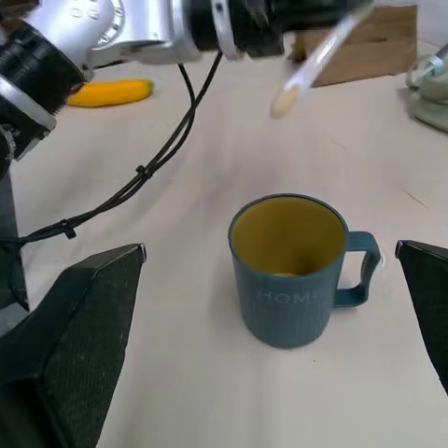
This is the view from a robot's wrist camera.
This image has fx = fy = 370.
(1) The mug at pixel (296, 305) less wide than 7 cm? (Y/N)
Solution: N
